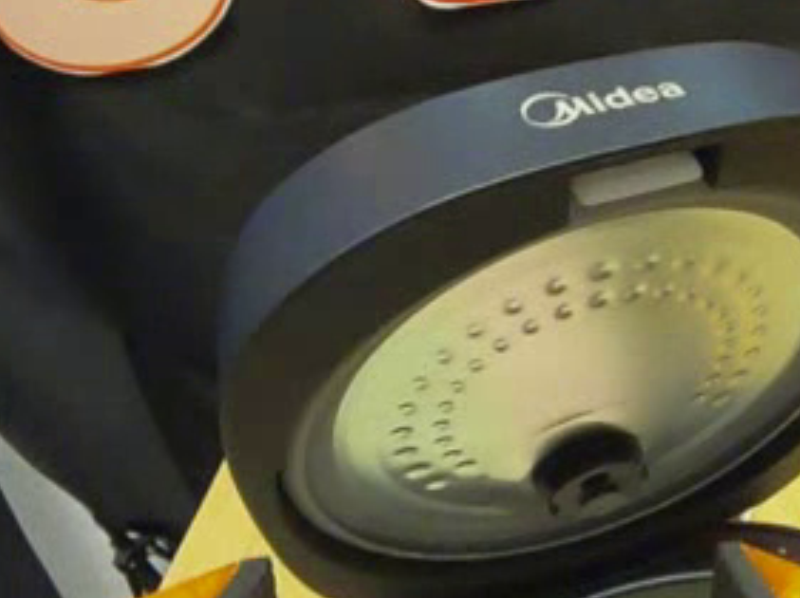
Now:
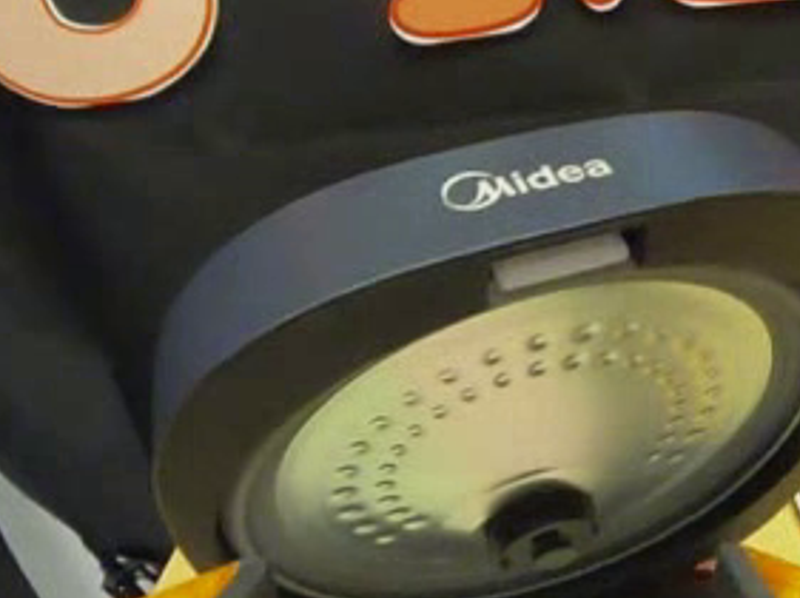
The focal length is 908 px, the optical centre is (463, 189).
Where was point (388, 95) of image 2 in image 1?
[407, 59]
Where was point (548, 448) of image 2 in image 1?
[598, 388]
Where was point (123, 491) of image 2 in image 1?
[135, 466]
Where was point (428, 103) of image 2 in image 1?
[447, 68]
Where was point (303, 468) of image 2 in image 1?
[363, 405]
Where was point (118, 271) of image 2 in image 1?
[132, 239]
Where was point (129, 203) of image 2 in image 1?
[144, 170]
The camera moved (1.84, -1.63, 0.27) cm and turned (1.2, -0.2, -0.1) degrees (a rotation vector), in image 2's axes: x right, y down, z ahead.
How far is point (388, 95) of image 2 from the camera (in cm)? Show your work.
Same point in image 1: (407, 59)
Lens distortion: too large to triangulate
Estimated depth ≈ 73.8 cm
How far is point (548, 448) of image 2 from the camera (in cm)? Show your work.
Same point in image 1: (598, 388)
Lens distortion: too large to triangulate
Estimated depth ≈ 29.1 cm
